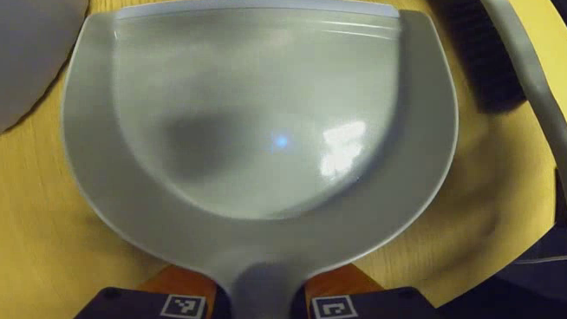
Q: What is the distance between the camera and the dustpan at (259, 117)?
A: The distance between the lens and the dustpan at (259, 117) is 15.6 cm.
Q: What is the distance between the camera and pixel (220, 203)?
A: The distance between the lens and pixel (220, 203) is 15.1 cm.
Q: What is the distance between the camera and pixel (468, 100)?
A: The distance between the lens and pixel (468, 100) is 19.4 cm.
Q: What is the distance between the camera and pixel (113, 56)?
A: The distance between the lens and pixel (113, 56) is 13.8 cm.
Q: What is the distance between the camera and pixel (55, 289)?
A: The distance between the lens and pixel (55, 289) is 14.5 cm.
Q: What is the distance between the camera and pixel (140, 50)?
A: The distance between the lens and pixel (140, 50) is 14.2 cm.
